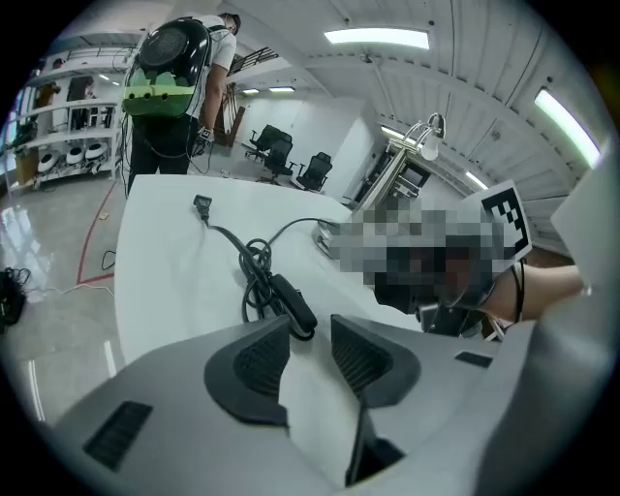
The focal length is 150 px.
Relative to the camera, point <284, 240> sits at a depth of 24.9 centimeters.
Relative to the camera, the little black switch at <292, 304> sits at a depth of 12.6 centimeters.
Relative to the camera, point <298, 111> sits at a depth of 328.3 centimeters.
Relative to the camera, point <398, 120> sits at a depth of 258.0 centimeters.
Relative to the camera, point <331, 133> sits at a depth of 296.7 centimeters.
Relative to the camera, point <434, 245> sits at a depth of 9.0 centimeters.
